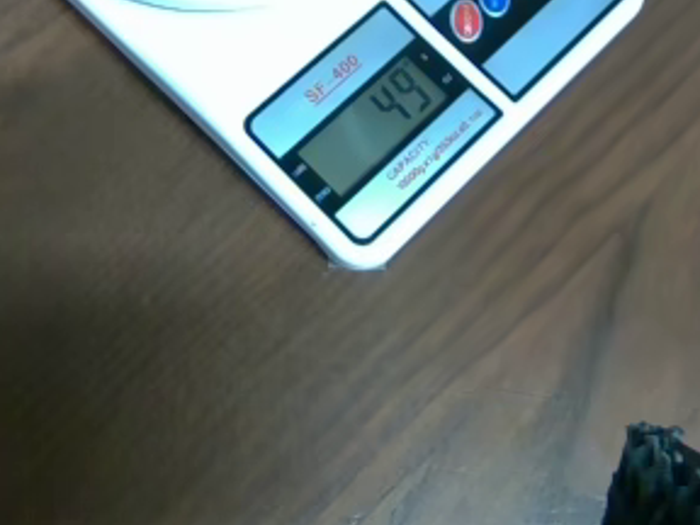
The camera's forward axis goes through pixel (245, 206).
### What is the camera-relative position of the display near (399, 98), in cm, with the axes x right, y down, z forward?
(4.9, -3.5, 25.5)

